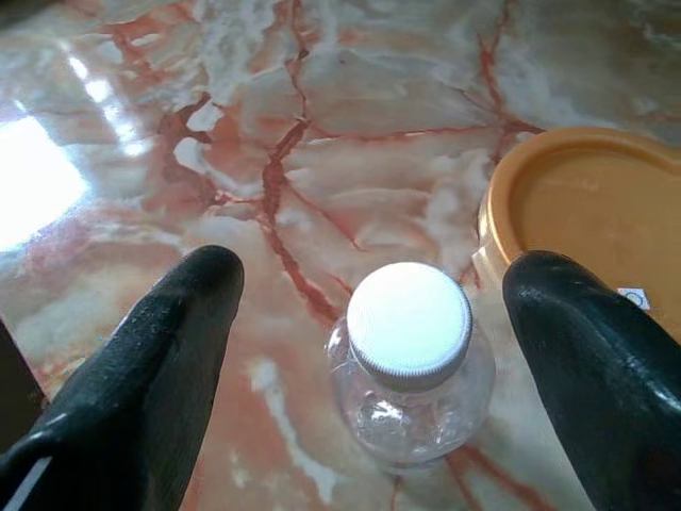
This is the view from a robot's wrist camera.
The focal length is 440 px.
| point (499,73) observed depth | 339 millimetres. |
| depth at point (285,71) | 334 millimetres. |
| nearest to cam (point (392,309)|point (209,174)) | Point (392,309). |
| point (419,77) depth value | 335 millimetres. |
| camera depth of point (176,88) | 322 millimetres. |
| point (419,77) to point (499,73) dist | 64 millimetres. |
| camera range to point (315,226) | 261 millimetres. |
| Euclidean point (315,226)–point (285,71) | 146 millimetres. |
